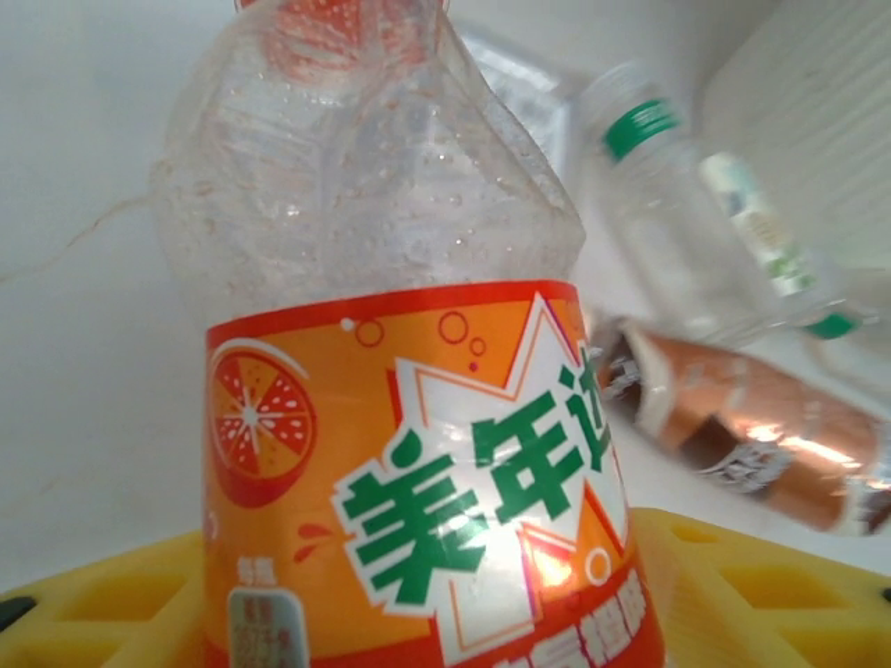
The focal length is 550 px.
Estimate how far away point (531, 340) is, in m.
0.058
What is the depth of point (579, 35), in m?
0.367
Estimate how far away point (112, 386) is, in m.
0.181
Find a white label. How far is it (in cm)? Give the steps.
Pixel: (741, 198)
Edges: (713, 155), (801, 290)
Apparent size = sqrt((801 - 713)^2 + (290 - 155)^2) = 161 px
Physical size: about 7.7 cm
Distance = focal length * physical size / apparent size = 550 * 7.7 / 161 = 26.3 cm
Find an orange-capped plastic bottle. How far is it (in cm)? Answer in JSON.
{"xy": [468, 562], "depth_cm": 4.9}
